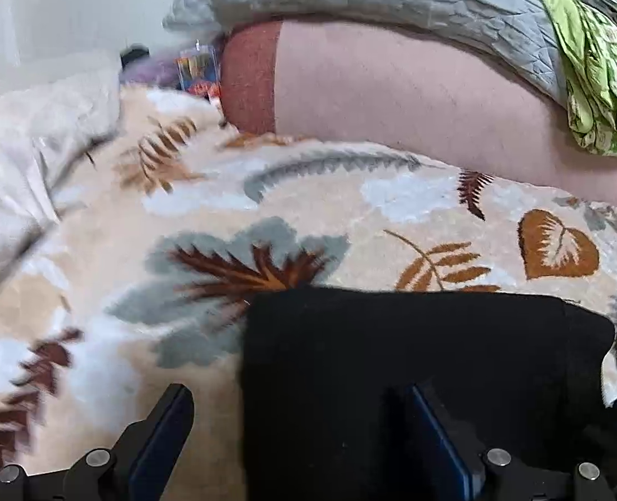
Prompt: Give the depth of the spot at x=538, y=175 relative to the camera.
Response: 43.8 cm

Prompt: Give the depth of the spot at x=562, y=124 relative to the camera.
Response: 39.2 cm

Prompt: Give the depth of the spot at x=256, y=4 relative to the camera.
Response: 39.6 cm

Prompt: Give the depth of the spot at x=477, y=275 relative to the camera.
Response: 25.5 cm

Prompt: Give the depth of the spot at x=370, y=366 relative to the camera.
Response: 12.7 cm

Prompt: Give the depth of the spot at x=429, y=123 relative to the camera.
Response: 44.1 cm

